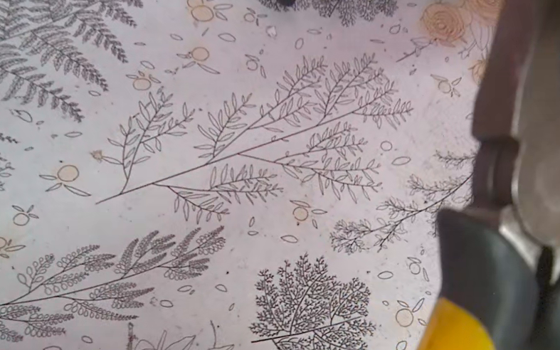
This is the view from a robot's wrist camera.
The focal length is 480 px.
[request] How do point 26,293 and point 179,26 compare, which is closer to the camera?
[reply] Point 26,293
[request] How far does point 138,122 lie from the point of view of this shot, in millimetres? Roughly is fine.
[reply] 249 millimetres
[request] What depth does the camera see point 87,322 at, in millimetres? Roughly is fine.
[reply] 209 millimetres
